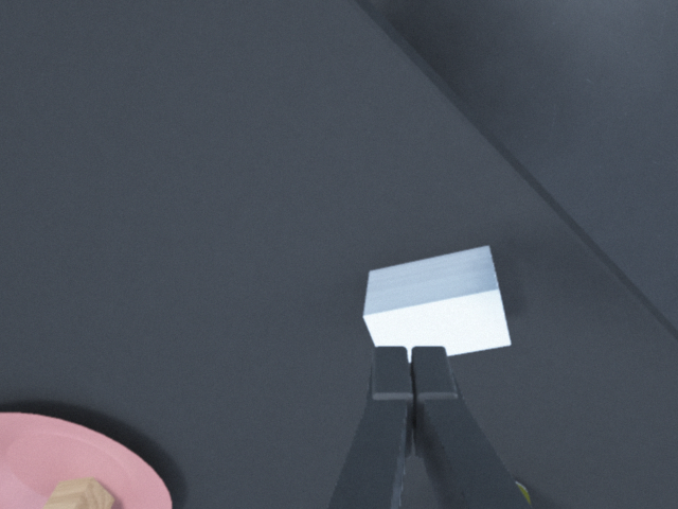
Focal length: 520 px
Which is at less depth: the block located at (438, 303) or the spot at (246, 280)?
the block located at (438, 303)

Give me the depth of the plate located at (45, 459).
~15.6 inches

The spot at (423, 44): less than 100 inches from camera?
yep

Find the depth of the spot at (203, 317).
~12.1 inches

Please report the distance between the lens and the spot at (309, 403).
~13.2 inches

In this picture, how far from the camera is the spot at (10, 370)?
~13.9 inches

At what distance from the camera does the spot at (3, 489) appear?
~16.3 inches

what's the real distance the plate located at (45, 459) to the block located at (438, 303)
~13.0 inches

